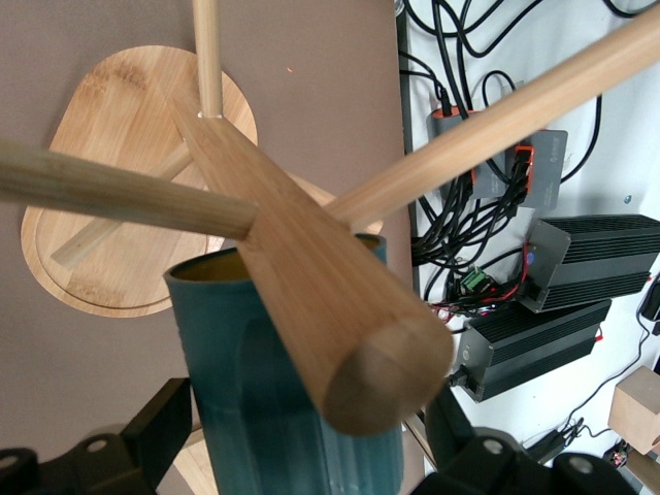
Robot, how far are your fingertips from the cup near (243, 383)?
Answer: roughly 6.9 centimeters
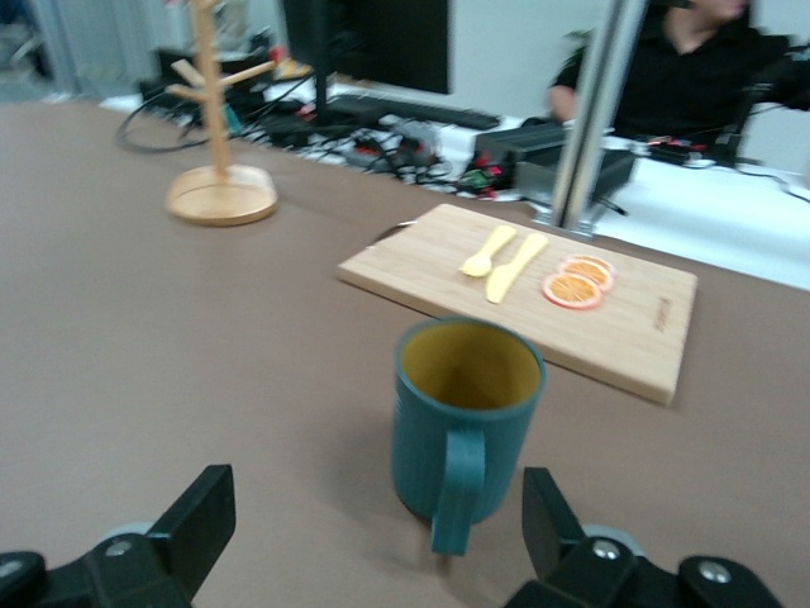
Robot, how far are your fingertips from the cup?
Answer: roughly 7.9 centimeters
